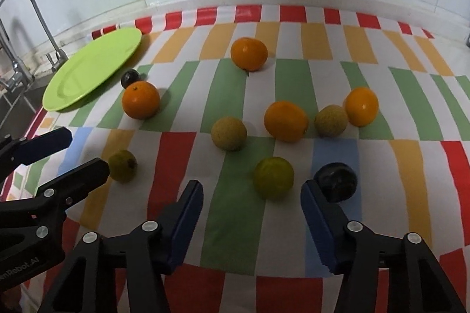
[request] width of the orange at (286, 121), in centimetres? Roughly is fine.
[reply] 4
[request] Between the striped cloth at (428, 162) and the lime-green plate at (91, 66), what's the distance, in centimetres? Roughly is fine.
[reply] 50
